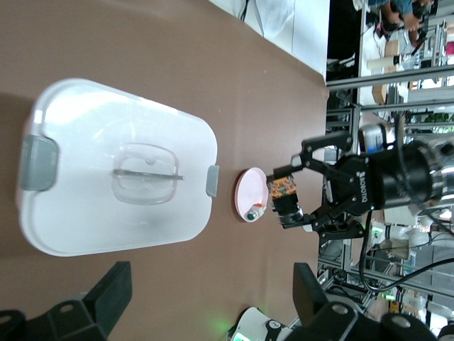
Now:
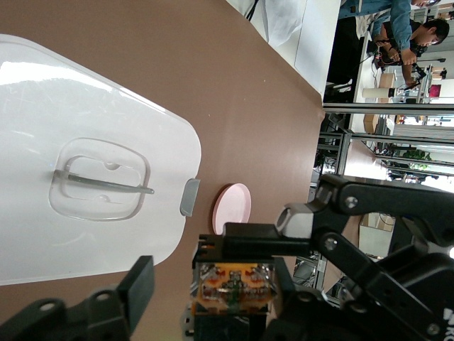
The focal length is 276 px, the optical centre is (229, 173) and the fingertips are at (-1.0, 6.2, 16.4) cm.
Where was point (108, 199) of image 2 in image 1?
[152, 188]
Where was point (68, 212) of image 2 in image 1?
[126, 199]
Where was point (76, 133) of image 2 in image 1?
[124, 140]
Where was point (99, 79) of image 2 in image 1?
[132, 98]
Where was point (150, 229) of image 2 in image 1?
[185, 208]
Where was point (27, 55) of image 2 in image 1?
[86, 90]
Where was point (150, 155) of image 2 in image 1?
[177, 150]
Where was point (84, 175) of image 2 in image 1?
[133, 170]
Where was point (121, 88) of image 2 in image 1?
[148, 101]
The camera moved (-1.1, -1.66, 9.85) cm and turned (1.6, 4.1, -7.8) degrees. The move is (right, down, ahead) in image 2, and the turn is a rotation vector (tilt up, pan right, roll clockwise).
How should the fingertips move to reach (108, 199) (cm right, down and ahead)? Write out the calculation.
In image 1: (152, 188)
Lens distortion: small
Corrected for the turn = (152, 188) rotated by (-1.6, -4.1, 7.8) degrees = (128, 184)
Parallax in x = 128 - 108 = 20 px
Pixels from centre = 128 - 229 = -101 px
Depth = (focal length · move right - pixels from centre · move ahead) / parallax = (276 · (-1.1) - (-101) · 9.85) / 20 = (-303.6 - (-994.85)) / 20 = 691.25 / 20 = 34.6 cm
Right of the camera = (x - centre x) · depth / focal length = (108 - 229) · 34.6 / 276 = -15.2 cm
Down from the camera = (y - centre y) · depth / focal length = (199 - 173) · 34.6 / 276 = 3.3 cm
Offset = (right, down, depth) - fingertips = (-15.2, 3.3, 34.6) - (-1.0, 6.2, 16.4) = (-14.2, -2.9, 18.2) cm
Would closing now pinch that exact spot? no
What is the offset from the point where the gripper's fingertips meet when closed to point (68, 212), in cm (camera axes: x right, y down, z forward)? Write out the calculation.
In image 1: (126, 199)
Lens distortion: small
Corrected for the turn = (126, 199) rotated by (-1.6, -4.1, 7.8) degrees = (99, 192)
Parallax in x = 99 - 68 = 31 px
Pixels from centre = 99 - 229 = -130 px
Depth = (focal length · move right - pixels from centre · move ahead) / parallax = (276 · (-1.1) - (-130) · 9.85) / 31 = (-303.6 - (-1280.5)) / 31 = 976.9 / 31 = 31.5 cm
Right of the camera ≈ -18.6 cm
Down from the camera ≈ 4.4 cm
Offset = (right, down, depth) - fingertips = (-18.6, 4.4, 31.5) - (-1.0, 6.2, 16.4) = (-17.6, -1.8, 15.1) cm
Would closing now pinch that exact spot? no
